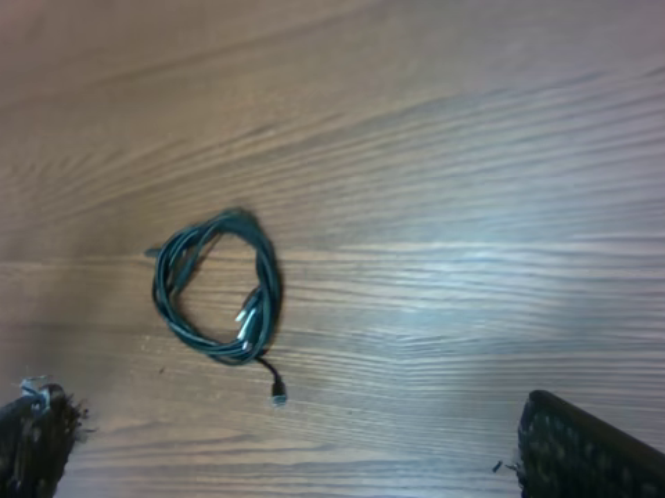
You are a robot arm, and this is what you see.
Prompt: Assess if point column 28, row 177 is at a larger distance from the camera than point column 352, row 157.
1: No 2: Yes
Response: 2

